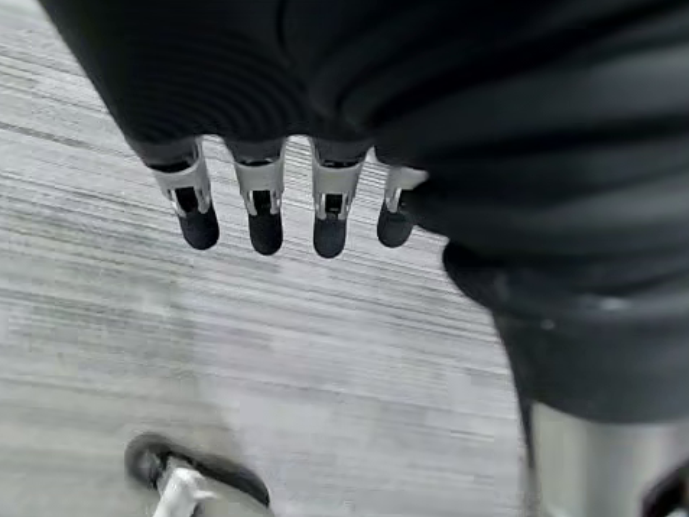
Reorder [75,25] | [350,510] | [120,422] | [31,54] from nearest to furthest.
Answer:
[75,25] → [120,422] → [350,510] → [31,54]

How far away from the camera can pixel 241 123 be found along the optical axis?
8.8 centimetres

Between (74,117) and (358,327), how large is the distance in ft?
1.65

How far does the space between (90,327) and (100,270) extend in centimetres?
7.6

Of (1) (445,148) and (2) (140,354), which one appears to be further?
(2) (140,354)

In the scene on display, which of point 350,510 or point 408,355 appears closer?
point 350,510

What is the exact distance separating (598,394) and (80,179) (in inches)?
27.09

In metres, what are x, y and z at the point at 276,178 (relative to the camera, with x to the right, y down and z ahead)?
(-0.023, -0.026, 0.151)

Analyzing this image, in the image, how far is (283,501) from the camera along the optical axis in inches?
21.94

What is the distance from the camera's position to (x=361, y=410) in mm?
627

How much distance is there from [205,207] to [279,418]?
48.8cm

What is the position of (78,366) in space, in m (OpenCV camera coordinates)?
(-0.335, 0.135, 0.540)

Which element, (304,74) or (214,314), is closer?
(304,74)

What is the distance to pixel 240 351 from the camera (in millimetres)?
603

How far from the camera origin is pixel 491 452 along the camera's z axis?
2.182ft

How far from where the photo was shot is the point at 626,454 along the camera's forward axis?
8.0cm

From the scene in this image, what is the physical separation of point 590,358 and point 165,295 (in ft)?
1.97

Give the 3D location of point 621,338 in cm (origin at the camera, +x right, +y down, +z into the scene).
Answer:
(4.0, 1.2, 6.7)

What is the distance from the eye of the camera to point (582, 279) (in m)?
0.06

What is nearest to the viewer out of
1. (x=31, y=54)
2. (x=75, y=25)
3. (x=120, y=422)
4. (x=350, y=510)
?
(x=75, y=25)

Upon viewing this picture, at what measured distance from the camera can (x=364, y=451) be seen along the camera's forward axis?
0.61 m

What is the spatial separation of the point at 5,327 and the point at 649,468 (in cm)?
65.6

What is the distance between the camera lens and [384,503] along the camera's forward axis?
595 mm
